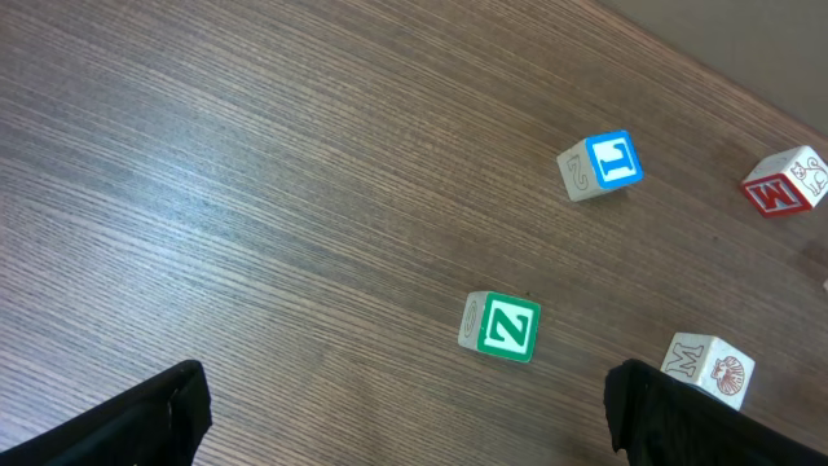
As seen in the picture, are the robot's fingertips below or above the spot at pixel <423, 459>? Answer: above
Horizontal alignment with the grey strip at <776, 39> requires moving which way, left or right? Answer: right
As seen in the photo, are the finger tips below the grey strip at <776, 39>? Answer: yes
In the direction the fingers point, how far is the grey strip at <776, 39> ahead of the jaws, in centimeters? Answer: 22.7cm
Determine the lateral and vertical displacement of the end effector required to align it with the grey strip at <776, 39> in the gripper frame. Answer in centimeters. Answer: right: 23.4cm / up: 6.7cm
